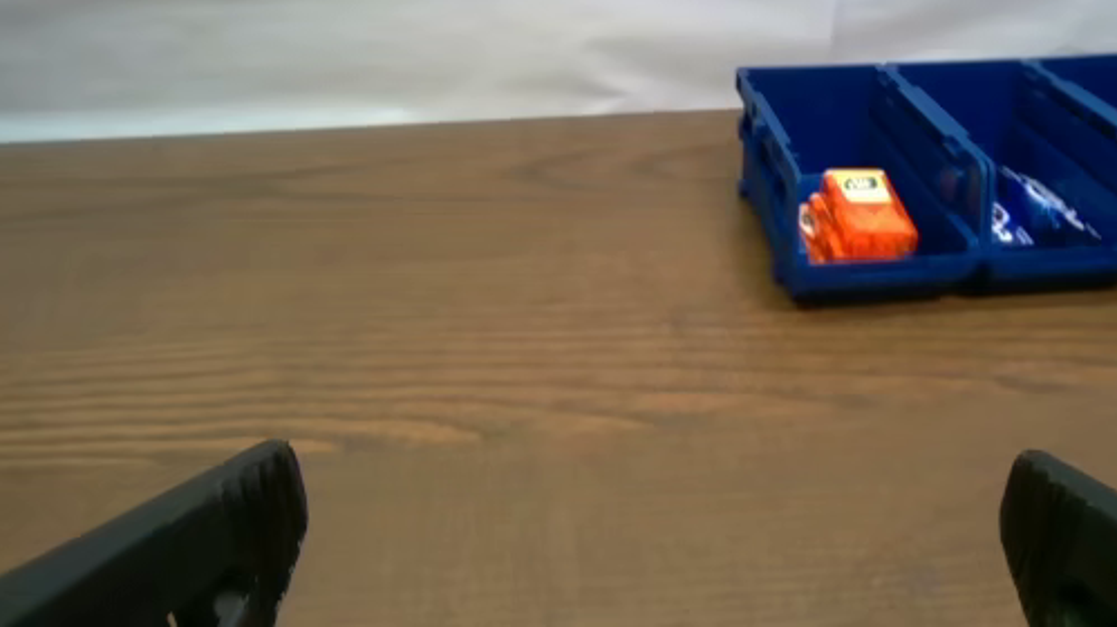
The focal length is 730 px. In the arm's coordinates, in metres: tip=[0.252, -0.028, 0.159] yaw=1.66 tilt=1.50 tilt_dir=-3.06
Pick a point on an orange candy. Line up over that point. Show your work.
Orange candy: pixel (865, 213)
Going straight down, the gripper lands: below the picture
Offset right in the picture ≈ 0.104 m
Offset up in the picture ≈ 0.277 m
Picture right, in the arm's axes = (cos(yaw), sin(yaw)) = (cos(1.66), sin(1.66)) = (-0.089, 0.996)
Picture up, in the arm's axes = (-sin(yaw), cos(yaw)) = (-0.996, -0.089)
Move = offset right · picture right + offset up · picture up = 0.104 · (-0.089, 0.996) + 0.277 · (-0.996, -0.089) = (-0.285, 0.079) m
Target = tip + move = (0.252, -0.028) + (-0.285, 0.079) = (-0.033, 0.051) m
Length of the move = √((-0.285)² + 0.079²) = 0.296 m
Already lined up (within 0.02 m)? 0.296 ≥ 0.02, so no
